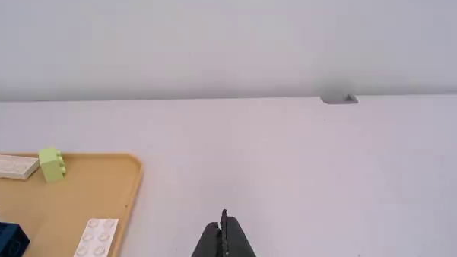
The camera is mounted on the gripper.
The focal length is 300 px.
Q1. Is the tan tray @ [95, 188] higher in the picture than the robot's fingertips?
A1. Yes.

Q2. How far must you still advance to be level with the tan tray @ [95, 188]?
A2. 22.2 cm more.

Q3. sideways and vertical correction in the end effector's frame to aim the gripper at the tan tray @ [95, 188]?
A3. You'd move 15.3 cm to the left and 15.4 cm down.

